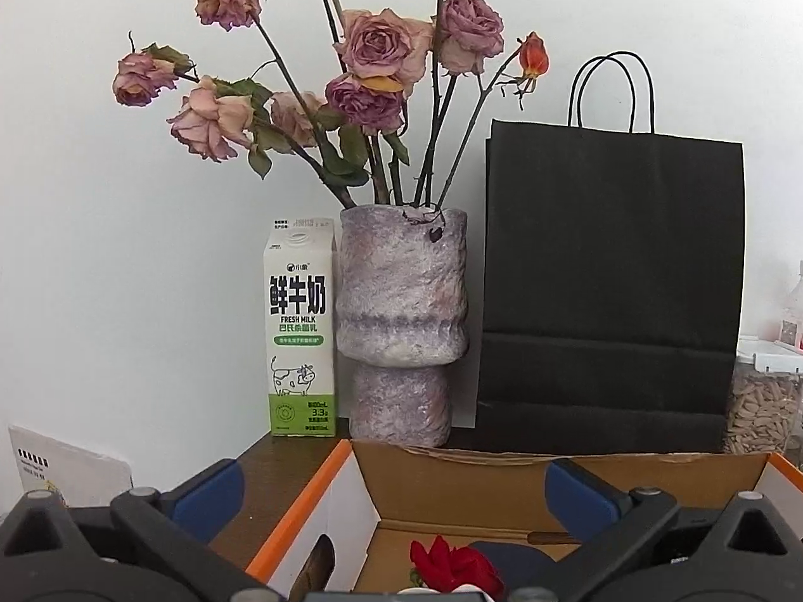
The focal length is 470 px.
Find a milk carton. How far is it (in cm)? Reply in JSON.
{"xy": [300, 328], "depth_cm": 47.8}
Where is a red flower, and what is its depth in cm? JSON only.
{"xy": [454, 566], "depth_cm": 18.8}
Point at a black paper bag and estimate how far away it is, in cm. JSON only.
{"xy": [612, 277], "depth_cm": 39.1}
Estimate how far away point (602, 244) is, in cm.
39.0
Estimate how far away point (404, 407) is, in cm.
45.7
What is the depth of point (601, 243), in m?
0.390
